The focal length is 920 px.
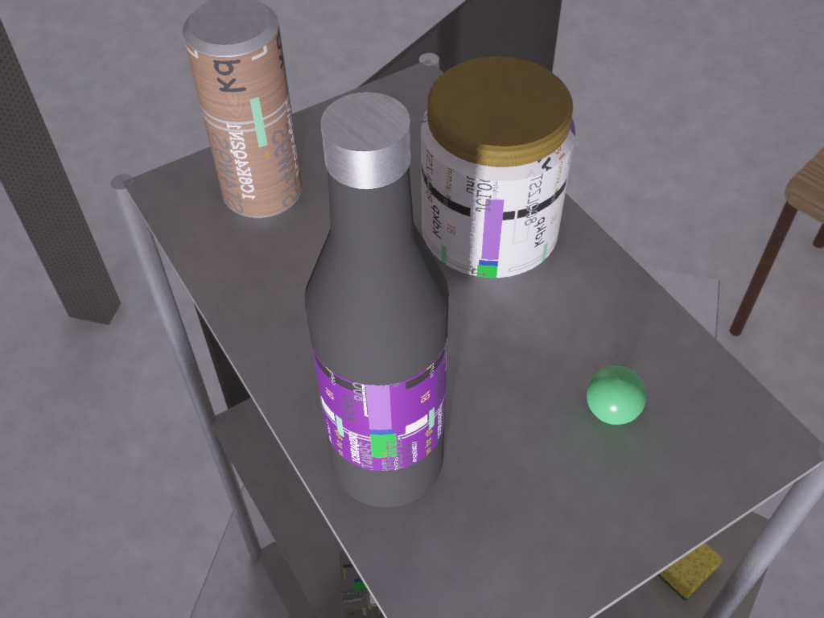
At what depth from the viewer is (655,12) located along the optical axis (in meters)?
2.916

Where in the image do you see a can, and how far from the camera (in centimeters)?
(245,104), 52.1 centimeters

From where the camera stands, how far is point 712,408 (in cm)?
50.6

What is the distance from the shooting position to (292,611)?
1067 mm

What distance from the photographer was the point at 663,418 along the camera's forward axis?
503 mm

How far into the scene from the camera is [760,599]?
5.759ft

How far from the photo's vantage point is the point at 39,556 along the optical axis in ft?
5.982

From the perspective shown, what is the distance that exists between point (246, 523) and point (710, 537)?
674 mm

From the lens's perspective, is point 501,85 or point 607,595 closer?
point 607,595

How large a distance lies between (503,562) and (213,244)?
0.273 meters

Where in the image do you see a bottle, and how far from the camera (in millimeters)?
[377,311], 353 millimeters

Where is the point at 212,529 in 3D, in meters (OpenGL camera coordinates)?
(-0.403, -0.447, -1.854)

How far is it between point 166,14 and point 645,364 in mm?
2759

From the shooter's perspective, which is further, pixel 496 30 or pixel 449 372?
pixel 496 30

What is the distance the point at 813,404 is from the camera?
6.628 feet

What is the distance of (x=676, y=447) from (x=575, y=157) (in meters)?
2.100

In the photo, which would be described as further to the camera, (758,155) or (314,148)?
(758,155)

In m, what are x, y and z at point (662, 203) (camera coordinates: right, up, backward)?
(0.656, 0.275, -2.399)

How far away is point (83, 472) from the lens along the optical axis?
6.352 feet
